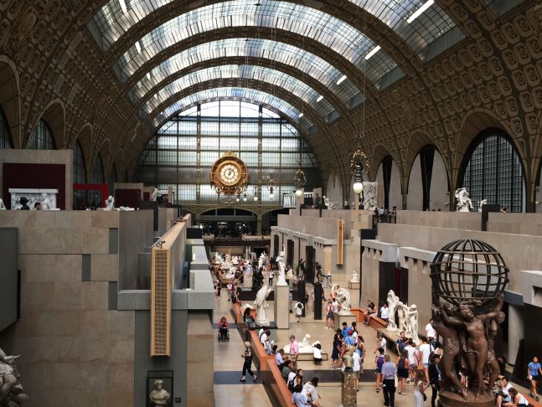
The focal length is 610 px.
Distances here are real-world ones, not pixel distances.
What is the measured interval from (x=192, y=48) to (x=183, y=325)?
44.0 meters

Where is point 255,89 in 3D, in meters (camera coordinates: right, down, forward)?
(-1.65, -12.41, 66.28)

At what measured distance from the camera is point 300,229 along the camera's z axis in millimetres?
44016

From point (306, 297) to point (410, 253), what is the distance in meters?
6.70

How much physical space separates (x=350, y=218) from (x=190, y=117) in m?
40.1

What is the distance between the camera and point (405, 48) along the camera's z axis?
122 feet

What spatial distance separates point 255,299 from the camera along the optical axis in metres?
31.2

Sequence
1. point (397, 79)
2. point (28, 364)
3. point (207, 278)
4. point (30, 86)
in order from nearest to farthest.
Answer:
1. point (28, 364)
2. point (207, 278)
3. point (30, 86)
4. point (397, 79)

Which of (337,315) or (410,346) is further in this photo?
(337,315)

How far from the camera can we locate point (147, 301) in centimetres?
1126

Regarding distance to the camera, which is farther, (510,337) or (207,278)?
(510,337)

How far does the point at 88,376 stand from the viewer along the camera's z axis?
36.6 feet

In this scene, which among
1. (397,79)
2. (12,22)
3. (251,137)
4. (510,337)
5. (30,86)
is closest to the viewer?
(510,337)

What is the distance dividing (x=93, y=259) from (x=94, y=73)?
2576 cm

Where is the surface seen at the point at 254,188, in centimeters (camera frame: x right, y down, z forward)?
(-195, -179, 7041)

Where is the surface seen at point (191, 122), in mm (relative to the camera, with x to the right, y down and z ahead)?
(-9296, -9425, 70803)

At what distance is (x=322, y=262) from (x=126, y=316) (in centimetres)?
2227

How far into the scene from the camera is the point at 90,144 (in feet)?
137

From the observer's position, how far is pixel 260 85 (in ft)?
213

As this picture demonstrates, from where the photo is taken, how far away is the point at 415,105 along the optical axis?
40.9 meters

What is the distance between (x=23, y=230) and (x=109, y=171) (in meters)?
41.3

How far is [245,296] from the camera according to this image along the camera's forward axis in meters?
31.2

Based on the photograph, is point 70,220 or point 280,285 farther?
point 280,285
